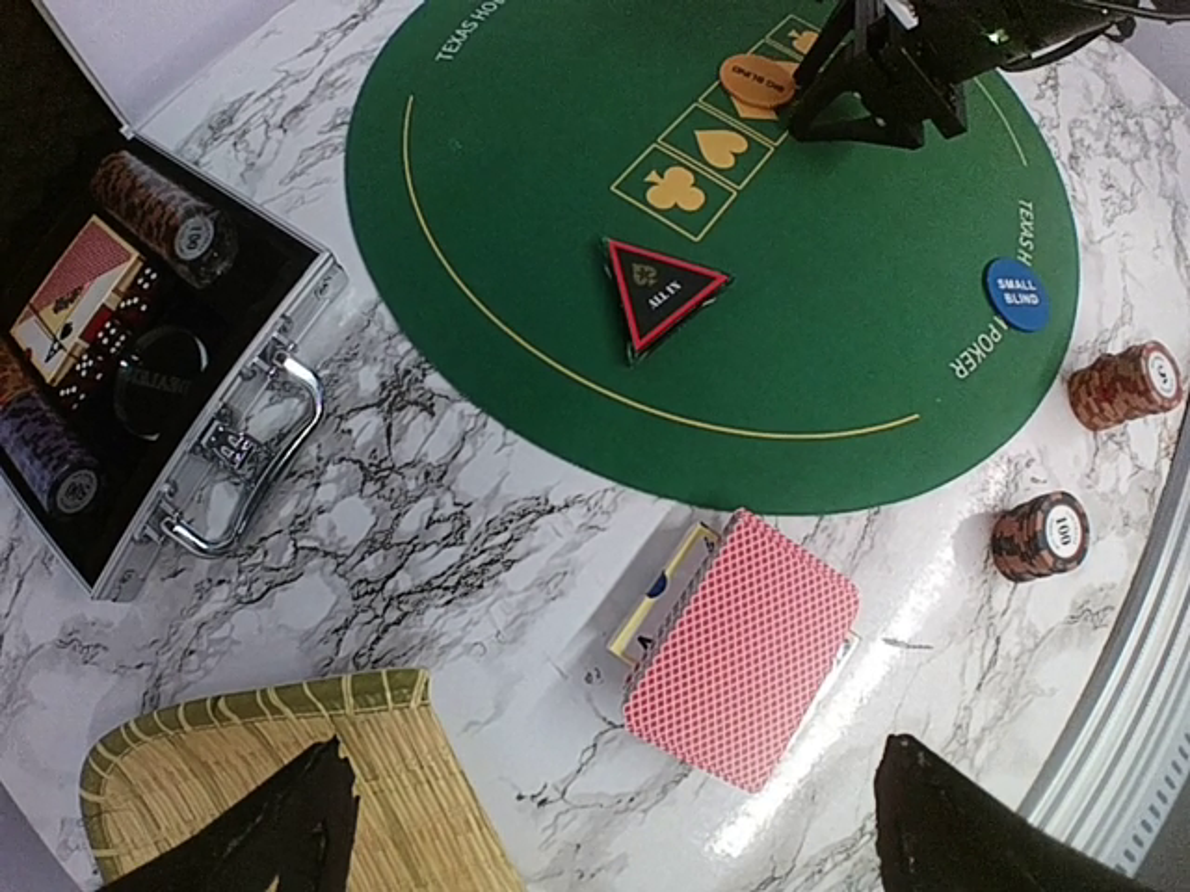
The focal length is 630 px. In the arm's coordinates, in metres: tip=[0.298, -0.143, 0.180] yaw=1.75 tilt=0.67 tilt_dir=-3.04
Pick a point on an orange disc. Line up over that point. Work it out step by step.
Orange disc: at (757, 82)
Spot straight below the gripper: (589, 675)
Offset right in the image ≈ 0.106 m
Offset up in the image ≈ 0.338 m
Image right, in the arm's axes = (cos(yaw), sin(yaw)) = (cos(1.75), sin(1.75)) = (-0.178, 0.984)
Image up, in the arm's axes = (-sin(yaw), cos(yaw)) = (-0.984, -0.178)
Move = offset right × image right + offset up × image up = 0.106 × (-0.178, 0.984) + 0.338 × (-0.984, -0.178) = (-0.351, 0.044) m
New position = tip + move = (0.298, -0.143) + (-0.351, 0.044) = (-0.053, -0.099) m
Length of the move = √((-0.351)² + 0.044²) = 0.354 m
Lined up before moving (within 0.02 m)? 0.354 ≥ 0.02, so no
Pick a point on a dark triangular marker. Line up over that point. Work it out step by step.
Dark triangular marker: at (662, 288)
Spot straight below the gripper: (589, 675)
Offset right in the image ≈ 0.036 m
Offset up in the image ≈ 0.175 m
Image right, in the arm's axes = (cos(yaw), sin(yaw)) = (cos(1.75), sin(1.75)) = (-0.178, 0.984)
Image up, in the arm's axes = (-sin(yaw), cos(yaw)) = (-0.984, -0.178)
Move = offset right × image right + offset up × image up = 0.036 × (-0.178, 0.984) + 0.175 × (-0.984, -0.178) = (-0.179, 0.004) m
New position = tip + move = (0.298, -0.143) + (-0.179, 0.004) = (0.119, -0.139) m
Length of the move = √((-0.179)² + 0.004²) = 0.179 m
Lined up before moving (within 0.02 m)? 0.179 ≥ 0.02, so no
